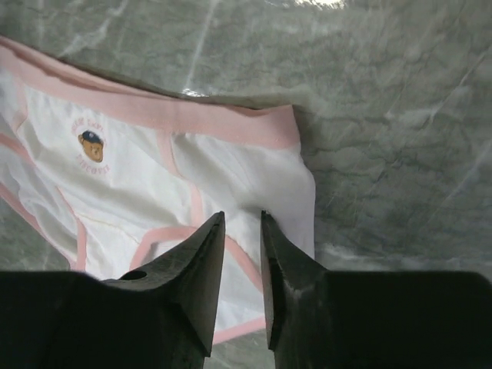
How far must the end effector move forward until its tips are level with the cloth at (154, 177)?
Still 39 millimetres.
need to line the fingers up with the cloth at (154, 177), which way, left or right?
Left, as far as I can tell.
